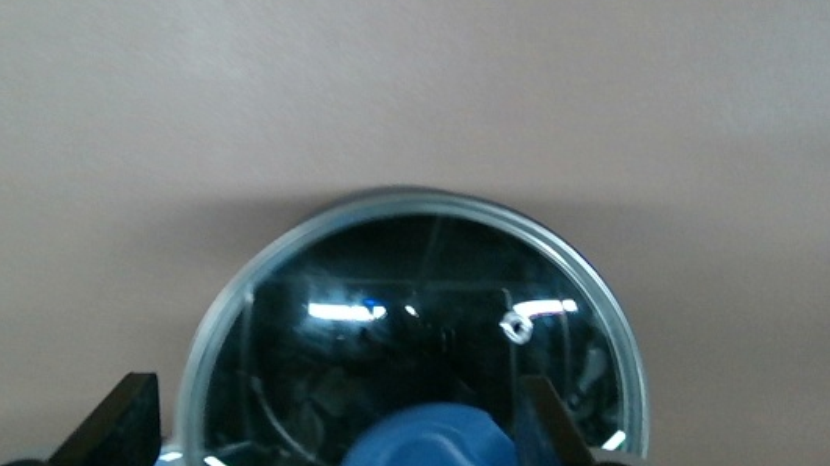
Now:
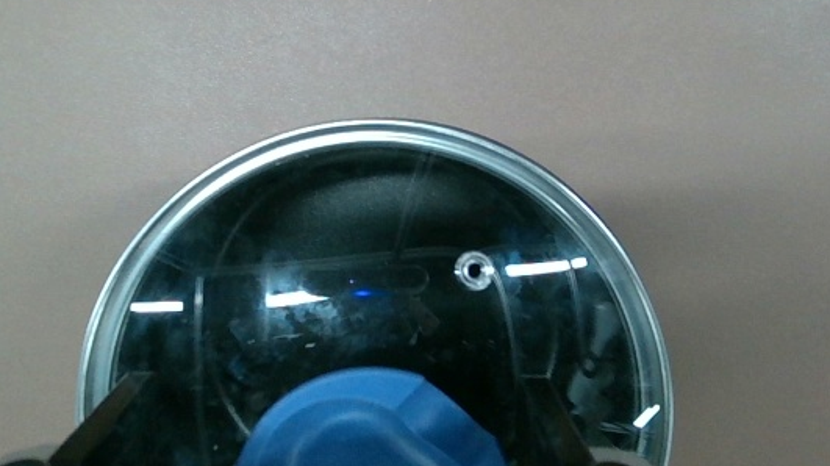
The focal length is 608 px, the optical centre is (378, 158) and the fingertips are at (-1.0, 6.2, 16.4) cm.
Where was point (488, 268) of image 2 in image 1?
[525, 325]
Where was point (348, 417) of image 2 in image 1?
[422, 437]
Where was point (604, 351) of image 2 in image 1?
[590, 389]
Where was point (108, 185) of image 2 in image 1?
[179, 195]
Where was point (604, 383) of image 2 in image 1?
[584, 415]
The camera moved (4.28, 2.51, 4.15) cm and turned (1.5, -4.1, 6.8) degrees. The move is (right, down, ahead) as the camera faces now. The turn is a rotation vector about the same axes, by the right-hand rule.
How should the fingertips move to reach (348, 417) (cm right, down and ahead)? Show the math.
Same point in image 1: (422, 437)
Lens distortion: small
Corrected for the turn = (422, 437) rotated by (-1.5, 4.1, -6.8) degrees = (501, 449)
Parallax in x = 501 - 348 = 153 px
Pixels from centre = 501 - 378 = 123 px
Depth = (focal length · move right - pixels from centre · move ahead) / parallax = (608 · 4.28 - 123 · 4.15) / 153 = (2602.24 - 510.45) / 153 = 2091.79 / 153 = 13.7 cm
Right of the camera = (x - centre x) · depth / focal length = (348 - 378) · 13.7 / 608 = -0.7 cm
Down from the camera = (y - centre y) · depth / focal length = (417 - 158) · 13.7 / 608 = 5.8 cm
From the fingertips = (right, down, depth) - fingertips = (-0.7, 5.8, 13.7) - (-1.0, 6.2, 16.4) = (0.3, -0.4, -2.7) cm
If I closed now, would that point be between the fingertips? maybe
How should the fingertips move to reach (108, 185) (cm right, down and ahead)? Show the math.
Same point in image 1: (179, 195)
Lens distortion: small
Corrected for the turn = (179, 195) rotated by (-1.5, 4.1, -6.8) degrees = (232, 230)
Parallax in x = 232 - 108 = 124 px
Pixels from centre = 232 - 378 = -146 px
Depth = (focal length · move right - pixels from centre · move ahead) / parallax = (608 · 4.28 - (-146) · 4.15) / 124 = (2602.24 - (-605.9)) / 124 = 3208.14 / 124 = 25.9 cm
Right of the camera = (x - centre x) · depth / focal length = (108 - 378) · 25.9 / 608 = -11.5 cm
Down from the camera = (y - centre y) · depth / focal length = (185 - 158) · 25.9 / 608 = 1.2 cm
From the fingertips = (right, down, depth) - fingertips = (-11.5, 1.2, 25.9) - (-1.0, 6.2, 16.4) = (-10.5, -5.0, 9.5) cm
If I closed now, would that point be between the fingertips? no
